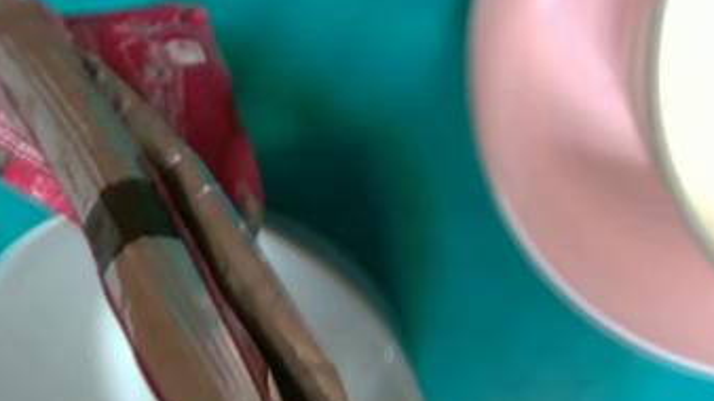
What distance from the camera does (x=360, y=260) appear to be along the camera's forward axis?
0.189 metres

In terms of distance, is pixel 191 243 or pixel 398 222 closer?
pixel 191 243

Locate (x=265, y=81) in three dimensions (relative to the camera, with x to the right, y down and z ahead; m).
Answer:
(-0.025, -0.032, 0.185)

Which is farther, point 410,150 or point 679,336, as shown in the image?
point 410,150

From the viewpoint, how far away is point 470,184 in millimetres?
178

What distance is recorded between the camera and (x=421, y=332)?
0.189 metres

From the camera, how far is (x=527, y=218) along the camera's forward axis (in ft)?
0.424

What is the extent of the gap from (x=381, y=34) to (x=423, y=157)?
0.108 ft

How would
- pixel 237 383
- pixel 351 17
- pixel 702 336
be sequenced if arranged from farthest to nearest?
pixel 351 17
pixel 702 336
pixel 237 383

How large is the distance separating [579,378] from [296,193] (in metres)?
0.091

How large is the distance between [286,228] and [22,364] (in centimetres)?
8.1

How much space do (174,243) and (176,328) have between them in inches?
0.40

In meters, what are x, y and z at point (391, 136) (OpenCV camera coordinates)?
(0.009, -0.017, 0.181)

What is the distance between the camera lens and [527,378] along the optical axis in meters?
0.185

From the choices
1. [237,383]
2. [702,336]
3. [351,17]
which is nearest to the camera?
[237,383]

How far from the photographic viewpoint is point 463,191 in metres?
0.179

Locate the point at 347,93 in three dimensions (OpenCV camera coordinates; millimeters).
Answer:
(-3, -28, 181)

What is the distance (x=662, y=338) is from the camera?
0.128 metres

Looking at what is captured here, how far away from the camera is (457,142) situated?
0.177 metres

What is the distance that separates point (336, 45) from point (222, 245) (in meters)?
0.106

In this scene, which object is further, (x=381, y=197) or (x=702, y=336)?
(x=381, y=197)

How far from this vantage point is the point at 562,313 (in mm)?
179
